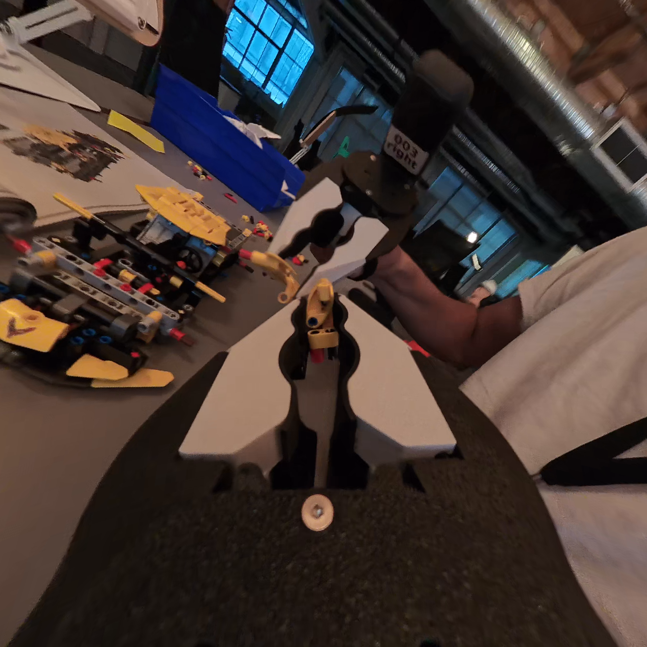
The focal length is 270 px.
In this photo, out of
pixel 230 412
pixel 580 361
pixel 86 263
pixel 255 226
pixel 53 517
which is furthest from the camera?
pixel 255 226

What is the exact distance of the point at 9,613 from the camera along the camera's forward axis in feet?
0.28

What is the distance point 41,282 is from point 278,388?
0.15 meters

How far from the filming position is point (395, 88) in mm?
4874

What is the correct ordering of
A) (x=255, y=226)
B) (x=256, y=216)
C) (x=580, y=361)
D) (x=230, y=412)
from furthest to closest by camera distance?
(x=256, y=216) → (x=255, y=226) → (x=580, y=361) → (x=230, y=412)

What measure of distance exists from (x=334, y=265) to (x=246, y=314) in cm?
12.5

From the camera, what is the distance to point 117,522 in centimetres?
5.2

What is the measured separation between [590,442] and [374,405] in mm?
239

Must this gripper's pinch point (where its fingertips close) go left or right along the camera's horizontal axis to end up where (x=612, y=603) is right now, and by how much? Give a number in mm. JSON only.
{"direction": "right", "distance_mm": 175}

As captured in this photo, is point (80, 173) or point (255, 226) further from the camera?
point (255, 226)

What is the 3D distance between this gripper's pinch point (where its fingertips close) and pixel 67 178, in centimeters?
28.0

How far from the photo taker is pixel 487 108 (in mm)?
3923

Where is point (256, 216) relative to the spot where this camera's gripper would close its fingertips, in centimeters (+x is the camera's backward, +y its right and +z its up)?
(-39.0, -13.3, 19.9)

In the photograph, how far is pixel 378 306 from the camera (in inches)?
21.75

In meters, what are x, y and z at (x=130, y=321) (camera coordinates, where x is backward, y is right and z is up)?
(-0.156, -0.111, 0.001)

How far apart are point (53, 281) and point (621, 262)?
49.2 cm

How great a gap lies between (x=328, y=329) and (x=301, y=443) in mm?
114

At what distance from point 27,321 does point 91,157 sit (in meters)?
0.30

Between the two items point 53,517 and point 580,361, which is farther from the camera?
point 580,361

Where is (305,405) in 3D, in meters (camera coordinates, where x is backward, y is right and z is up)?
(-0.238, -0.016, -0.072)

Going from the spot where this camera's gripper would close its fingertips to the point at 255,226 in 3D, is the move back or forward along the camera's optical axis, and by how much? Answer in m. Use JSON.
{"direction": "forward", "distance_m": 0.339}

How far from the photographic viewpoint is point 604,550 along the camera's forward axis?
0.18m

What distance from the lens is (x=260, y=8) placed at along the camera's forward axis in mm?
4782

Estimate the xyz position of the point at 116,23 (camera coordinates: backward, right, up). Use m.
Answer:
(-0.352, -0.268, 0.390)

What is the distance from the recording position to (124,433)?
0.14 metres

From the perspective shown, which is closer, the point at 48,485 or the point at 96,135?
the point at 48,485

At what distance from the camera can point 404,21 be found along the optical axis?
3.75 metres
